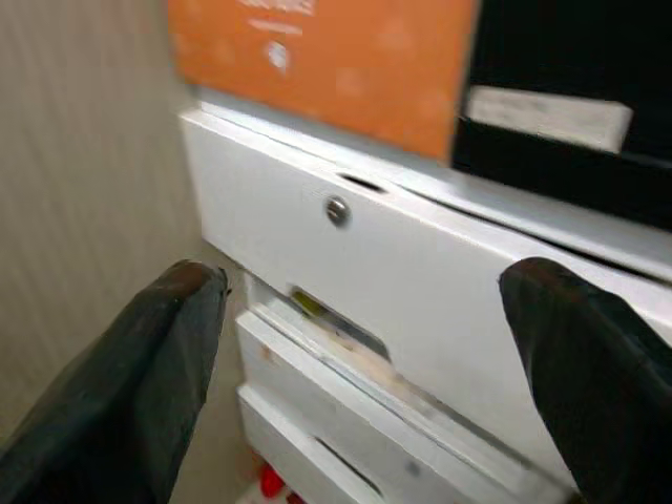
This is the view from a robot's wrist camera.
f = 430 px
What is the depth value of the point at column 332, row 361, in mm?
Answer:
464 mm
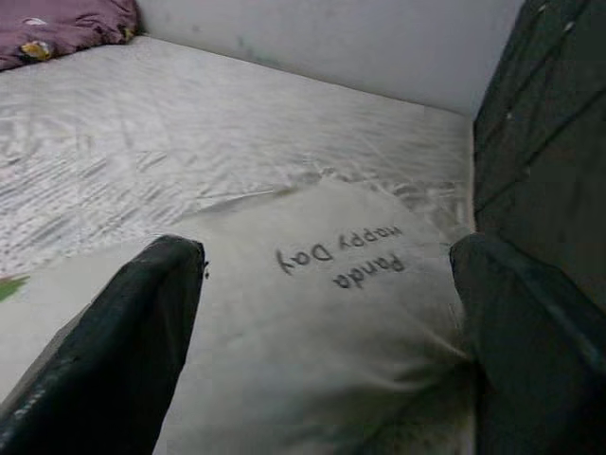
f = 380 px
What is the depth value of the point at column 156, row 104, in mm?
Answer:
973 mm
